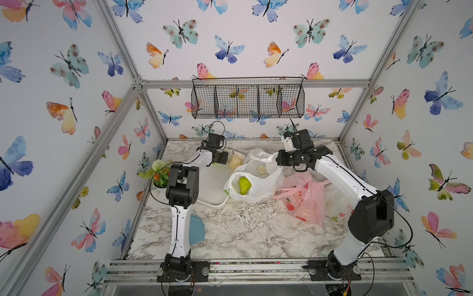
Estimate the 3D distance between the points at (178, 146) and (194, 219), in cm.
52.2
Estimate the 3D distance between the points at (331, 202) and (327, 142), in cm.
48.7
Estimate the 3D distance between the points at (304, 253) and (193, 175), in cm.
58.7
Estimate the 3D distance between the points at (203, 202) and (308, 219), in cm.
48.5
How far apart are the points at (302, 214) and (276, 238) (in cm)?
16.0
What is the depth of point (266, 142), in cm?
122.4
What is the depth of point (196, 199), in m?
0.652
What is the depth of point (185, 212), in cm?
61.6
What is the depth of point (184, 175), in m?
0.643
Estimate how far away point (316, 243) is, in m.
0.827
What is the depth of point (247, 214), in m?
0.911
